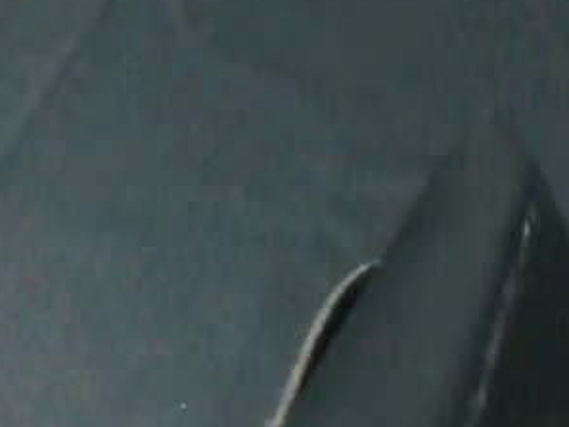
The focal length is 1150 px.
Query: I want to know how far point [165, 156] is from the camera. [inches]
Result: 11.2 in from the camera.
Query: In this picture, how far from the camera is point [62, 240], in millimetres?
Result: I'd say 273 mm.
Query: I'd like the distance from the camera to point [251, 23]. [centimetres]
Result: Estimated at 30.1 cm.
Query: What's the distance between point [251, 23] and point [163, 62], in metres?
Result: Just about 0.025 m.
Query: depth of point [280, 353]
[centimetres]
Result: Estimated at 26.0 cm.
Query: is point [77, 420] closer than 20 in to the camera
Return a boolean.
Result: true
